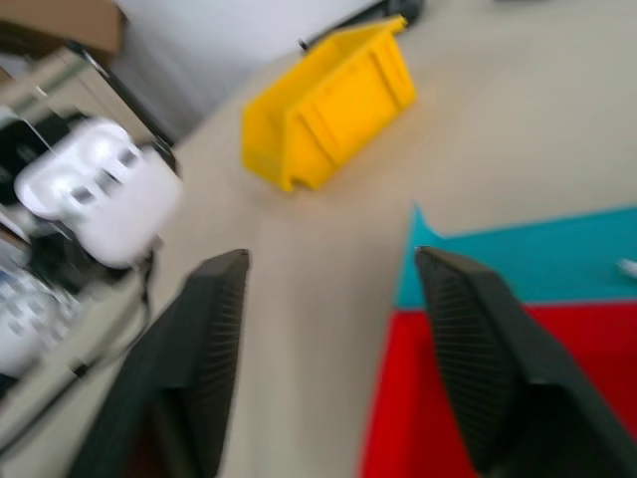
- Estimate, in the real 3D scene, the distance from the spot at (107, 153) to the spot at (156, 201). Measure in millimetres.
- ~27 mm
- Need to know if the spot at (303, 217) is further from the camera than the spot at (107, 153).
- yes
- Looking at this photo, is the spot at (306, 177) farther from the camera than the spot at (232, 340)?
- yes
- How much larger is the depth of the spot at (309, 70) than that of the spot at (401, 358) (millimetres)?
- ~256 mm
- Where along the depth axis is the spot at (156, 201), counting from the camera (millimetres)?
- ~171 mm
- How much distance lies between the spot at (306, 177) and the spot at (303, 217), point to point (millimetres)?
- ~37 mm
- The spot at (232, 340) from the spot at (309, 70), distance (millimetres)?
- ~415 mm
